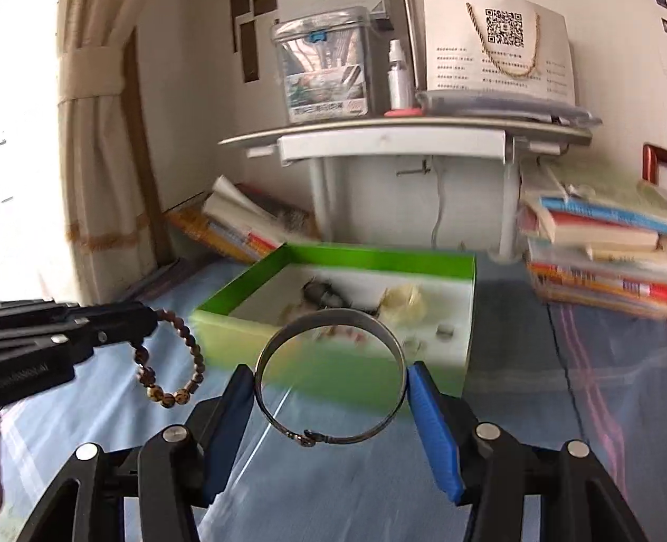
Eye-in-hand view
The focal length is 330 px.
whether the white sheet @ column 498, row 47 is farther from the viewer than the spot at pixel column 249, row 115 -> No
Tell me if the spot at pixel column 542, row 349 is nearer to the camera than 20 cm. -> No
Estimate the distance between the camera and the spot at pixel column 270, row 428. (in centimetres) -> 26.3 cm
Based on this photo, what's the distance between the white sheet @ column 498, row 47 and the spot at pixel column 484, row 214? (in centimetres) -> 31.7 cm
